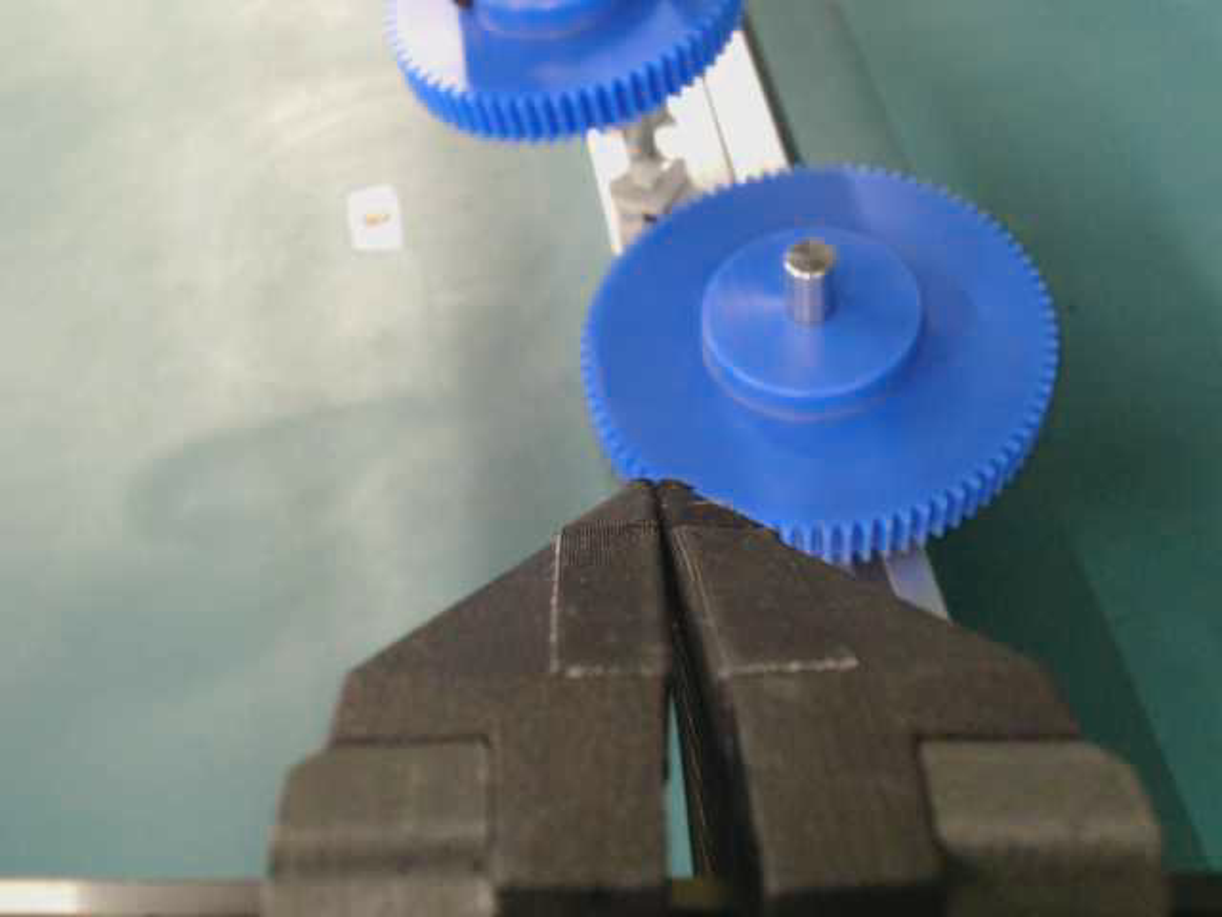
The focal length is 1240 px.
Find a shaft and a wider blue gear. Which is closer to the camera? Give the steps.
Shaft: pixel (657, 140), depth ≈ 40.7 cm
Wider blue gear: pixel (821, 363), depth ≈ 30.0 cm
Depths: 30.0 < 40.7
Closer: wider blue gear
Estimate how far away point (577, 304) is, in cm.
39.8
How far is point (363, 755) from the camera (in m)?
0.083
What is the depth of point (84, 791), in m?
0.334
